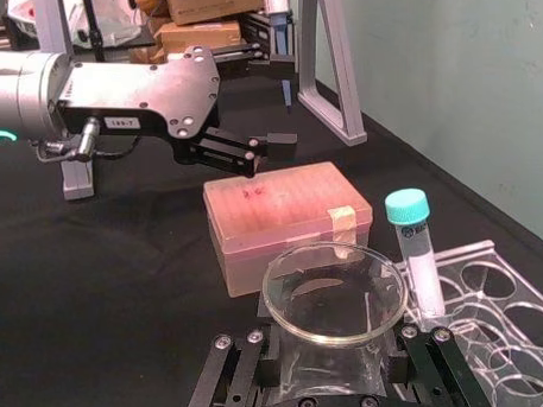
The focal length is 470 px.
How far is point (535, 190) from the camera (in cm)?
86.1
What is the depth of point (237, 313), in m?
0.33
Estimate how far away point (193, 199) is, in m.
0.45
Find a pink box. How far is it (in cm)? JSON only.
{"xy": [265, 214], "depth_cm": 34.7}
